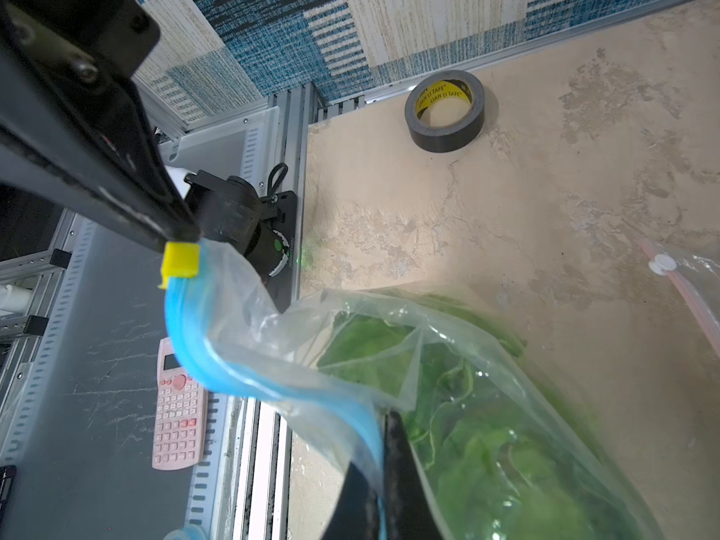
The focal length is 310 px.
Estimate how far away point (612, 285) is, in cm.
31.0
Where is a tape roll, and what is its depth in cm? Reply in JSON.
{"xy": [450, 83], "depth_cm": 43.2}
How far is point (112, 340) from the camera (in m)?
0.489
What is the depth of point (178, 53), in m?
0.507
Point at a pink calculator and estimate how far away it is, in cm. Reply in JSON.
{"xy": [180, 419], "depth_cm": 39.0}
